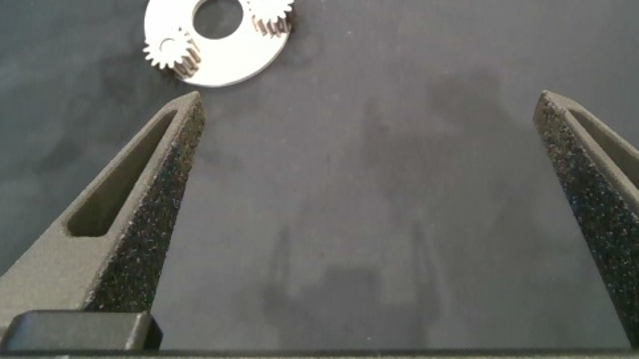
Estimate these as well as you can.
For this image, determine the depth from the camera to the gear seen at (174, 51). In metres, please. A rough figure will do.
~0.36 m
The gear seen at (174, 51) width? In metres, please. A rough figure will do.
~0.04 m
